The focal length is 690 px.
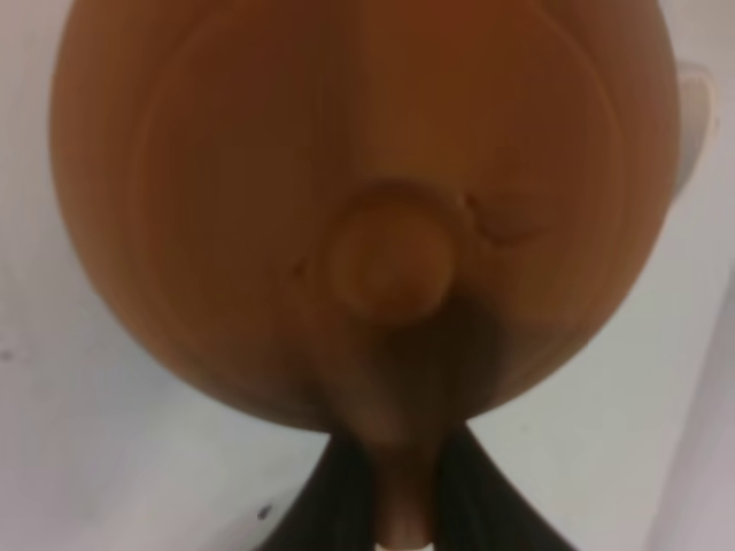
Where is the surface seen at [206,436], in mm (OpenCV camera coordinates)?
(-42, 41, 184)

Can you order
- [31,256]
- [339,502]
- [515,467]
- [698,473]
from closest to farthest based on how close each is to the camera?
[339,502], [31,256], [515,467], [698,473]

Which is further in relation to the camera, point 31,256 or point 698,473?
point 698,473

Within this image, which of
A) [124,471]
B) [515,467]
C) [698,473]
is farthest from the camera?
[698,473]

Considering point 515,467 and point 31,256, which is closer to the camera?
point 31,256

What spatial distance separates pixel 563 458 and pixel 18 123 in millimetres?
306

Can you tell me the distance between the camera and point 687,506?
1.742 feet

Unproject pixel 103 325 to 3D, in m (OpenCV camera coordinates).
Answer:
(-0.056, 0.010, 0.148)

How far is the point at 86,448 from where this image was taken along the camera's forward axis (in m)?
0.161

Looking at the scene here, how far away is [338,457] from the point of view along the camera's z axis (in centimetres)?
10.2

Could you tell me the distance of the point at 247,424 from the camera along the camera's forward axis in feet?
0.628

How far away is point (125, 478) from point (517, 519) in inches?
4.68

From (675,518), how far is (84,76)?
53.5 centimetres

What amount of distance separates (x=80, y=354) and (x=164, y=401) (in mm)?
27

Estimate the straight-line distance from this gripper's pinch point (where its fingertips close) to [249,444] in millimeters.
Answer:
87

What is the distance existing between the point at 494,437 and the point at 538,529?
215 millimetres

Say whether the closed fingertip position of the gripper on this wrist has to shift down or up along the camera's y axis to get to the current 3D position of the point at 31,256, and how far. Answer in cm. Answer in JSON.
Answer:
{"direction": "up", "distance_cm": 3.5}

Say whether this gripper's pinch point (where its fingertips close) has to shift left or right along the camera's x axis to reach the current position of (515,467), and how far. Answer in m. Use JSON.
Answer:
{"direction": "right", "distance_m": 0.064}

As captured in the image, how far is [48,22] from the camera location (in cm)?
11.8

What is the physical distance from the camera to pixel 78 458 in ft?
0.526

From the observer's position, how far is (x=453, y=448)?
102mm

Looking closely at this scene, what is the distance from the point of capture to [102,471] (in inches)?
6.57

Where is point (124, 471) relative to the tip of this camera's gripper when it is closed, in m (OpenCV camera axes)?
(-0.064, 0.016, 0.051)

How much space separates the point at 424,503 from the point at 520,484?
24.5 cm

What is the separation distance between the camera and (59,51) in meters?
0.122

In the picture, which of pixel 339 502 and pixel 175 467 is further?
pixel 175 467

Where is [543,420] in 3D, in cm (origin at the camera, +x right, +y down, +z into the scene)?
(8.2, 6.4, 31.8)
